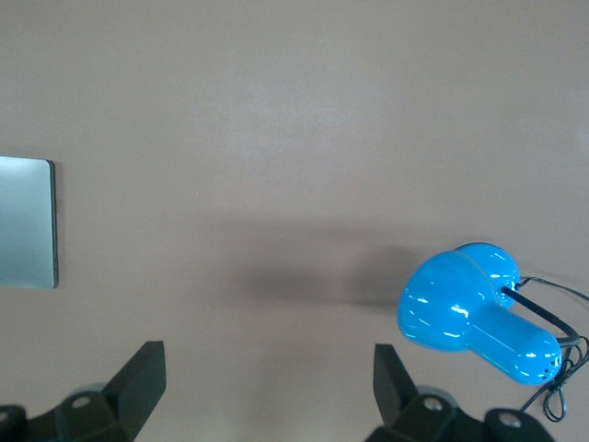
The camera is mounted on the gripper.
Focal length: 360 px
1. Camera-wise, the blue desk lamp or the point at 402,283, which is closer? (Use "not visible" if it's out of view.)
Looks like the blue desk lamp.
